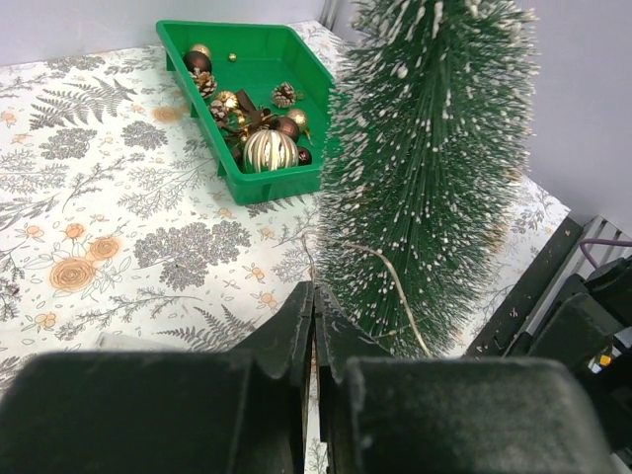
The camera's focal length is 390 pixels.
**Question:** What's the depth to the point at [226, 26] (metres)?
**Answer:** 0.663 meters or so.

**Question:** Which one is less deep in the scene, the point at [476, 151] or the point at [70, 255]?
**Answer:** The point at [476, 151] is closest.

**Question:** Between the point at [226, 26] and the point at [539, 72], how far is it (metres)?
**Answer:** Around 0.563 meters, point to point.

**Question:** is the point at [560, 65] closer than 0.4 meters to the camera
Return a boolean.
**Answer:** false

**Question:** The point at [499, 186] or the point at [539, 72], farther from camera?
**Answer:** The point at [539, 72] is further.

